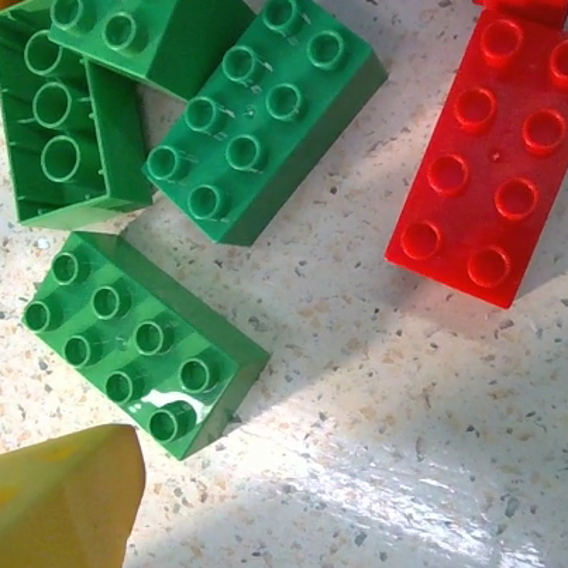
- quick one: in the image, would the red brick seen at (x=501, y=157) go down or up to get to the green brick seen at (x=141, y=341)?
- Down.
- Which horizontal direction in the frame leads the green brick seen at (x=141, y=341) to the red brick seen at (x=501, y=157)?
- Right.
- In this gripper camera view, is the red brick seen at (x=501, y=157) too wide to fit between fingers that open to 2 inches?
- No.
